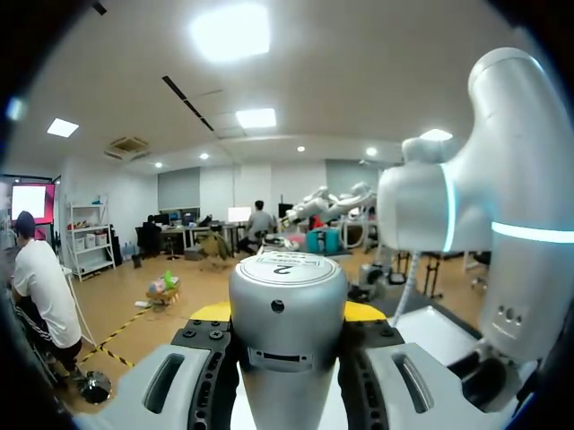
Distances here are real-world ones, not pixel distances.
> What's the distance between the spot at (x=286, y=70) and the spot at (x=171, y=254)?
189.4 inches
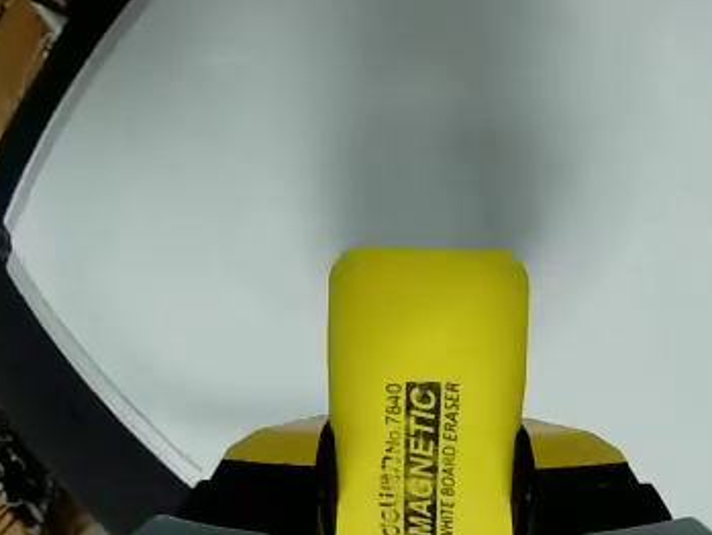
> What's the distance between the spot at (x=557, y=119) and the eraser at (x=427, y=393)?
5.7 inches
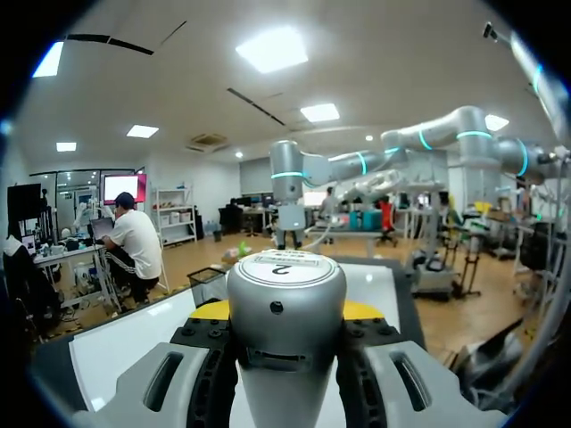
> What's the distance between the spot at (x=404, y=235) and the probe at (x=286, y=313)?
198.2 inches
